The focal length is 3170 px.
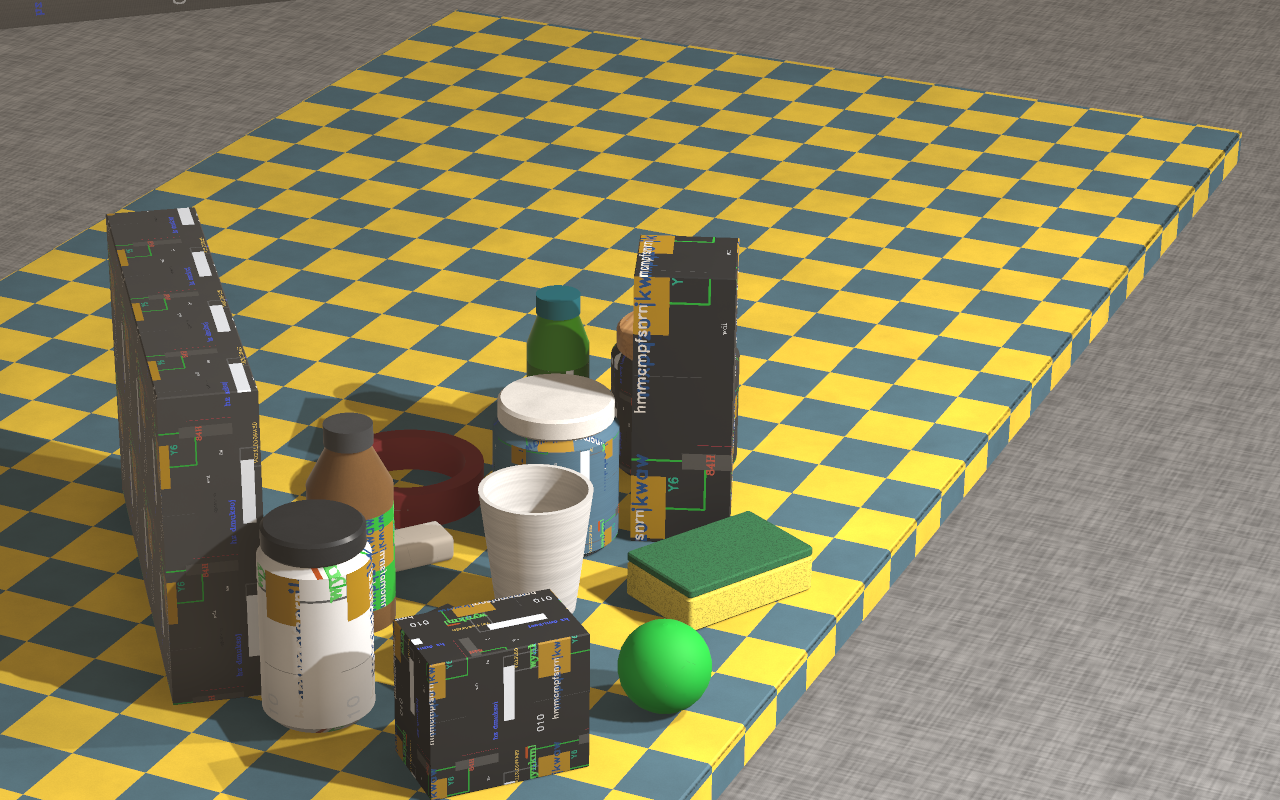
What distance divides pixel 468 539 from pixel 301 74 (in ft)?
9.909

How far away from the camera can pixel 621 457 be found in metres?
2.122

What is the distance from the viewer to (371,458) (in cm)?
189.5

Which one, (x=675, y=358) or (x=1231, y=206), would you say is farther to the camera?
(x=1231, y=206)

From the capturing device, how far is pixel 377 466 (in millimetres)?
1898

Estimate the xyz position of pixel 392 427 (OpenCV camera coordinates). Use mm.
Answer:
(-171, 19, 2194)

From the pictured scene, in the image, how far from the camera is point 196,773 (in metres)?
1.777

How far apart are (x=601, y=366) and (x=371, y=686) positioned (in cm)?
51.8

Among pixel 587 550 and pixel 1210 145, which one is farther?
pixel 1210 145

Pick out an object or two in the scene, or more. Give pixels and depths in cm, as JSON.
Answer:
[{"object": "plug", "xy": [422, 545], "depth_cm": 199.9}, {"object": "ball", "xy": [664, 666], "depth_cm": 181.2}]

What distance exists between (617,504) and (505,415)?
0.325 feet

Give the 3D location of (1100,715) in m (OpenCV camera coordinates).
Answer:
(0.465, 0.319, 3.200)

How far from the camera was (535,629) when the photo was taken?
1756mm

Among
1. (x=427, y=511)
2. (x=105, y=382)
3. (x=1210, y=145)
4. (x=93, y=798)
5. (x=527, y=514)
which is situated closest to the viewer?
(x=93, y=798)

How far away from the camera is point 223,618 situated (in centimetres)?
182.9

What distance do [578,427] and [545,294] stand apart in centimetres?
16.2

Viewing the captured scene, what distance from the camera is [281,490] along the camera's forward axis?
6.898 ft

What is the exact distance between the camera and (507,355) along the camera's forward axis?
2.308 meters
